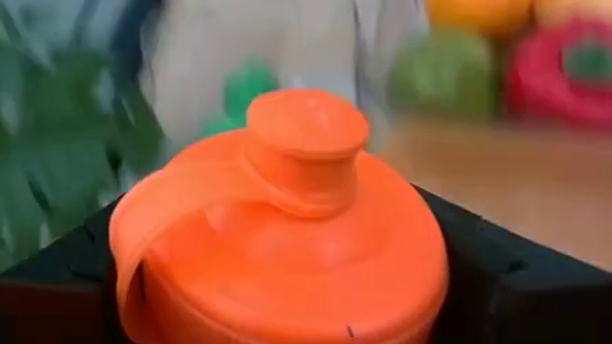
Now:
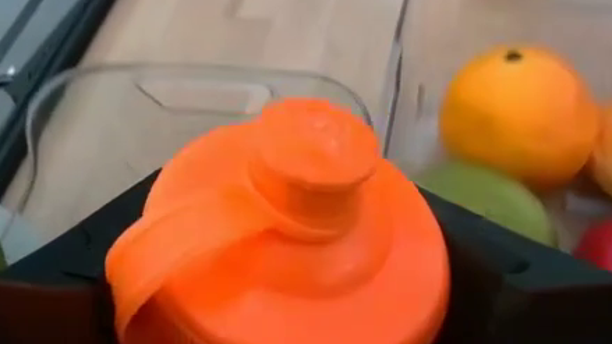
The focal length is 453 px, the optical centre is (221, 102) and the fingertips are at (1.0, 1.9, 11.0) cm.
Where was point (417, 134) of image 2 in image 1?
[416, 11]
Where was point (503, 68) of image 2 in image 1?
out of view
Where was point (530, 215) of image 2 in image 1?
[477, 55]
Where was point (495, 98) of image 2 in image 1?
out of view
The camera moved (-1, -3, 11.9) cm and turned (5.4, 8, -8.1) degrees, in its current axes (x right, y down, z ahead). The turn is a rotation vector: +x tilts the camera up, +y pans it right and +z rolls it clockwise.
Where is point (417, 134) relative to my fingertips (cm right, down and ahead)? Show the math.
Same point in image 1: (416, 11)
Lens distortion: small
With the camera's turn undone = (416, 11) rotated by (-5.4, -8, 8.1) degrees = (350, 80)
Parallax in x = 350 - 417 = -67 px
Pixels from centre = 350 - 221 = 129 px
Depth = (focal length × move right - pixels from centre × move ahead) / parallax = (453 × (-1) - 129 × 11.9) / (-67) = (-453 - 1535.1) / (-67) = -1988.1 / (-67) = 29.7 cm
Right of the camera = (x - centre x) × depth / focal length = (417 - 221) × 29.7 / 453 = 12.9 cm
Down from the camera = (y - centre y) × depth / focal length = (134 - 102) × 29.7 / 453 = 2.1 cm
Offset = (right, down, depth) - fingertips = (12.9, 2.1, 29.7) - (1.0, 1.9, 11.0) = (11.9, 0.2, 18.7) cm
Between the fingers? no
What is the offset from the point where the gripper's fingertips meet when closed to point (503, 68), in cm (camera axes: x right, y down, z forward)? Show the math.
Same point in image 1: out of view, so can't triangulate
Depth by eye ≈ 21.7 cm
Right of the camera ≈ 13.7 cm
Down from the camera ≈ -1.6 cm
Offset = (right, down, depth) - fingertips = (13.7, -1.6, 21.7) - (1.0, 1.9, 11.0) = (12.7, -3.5, 10.7) cm
Between the fingers? no
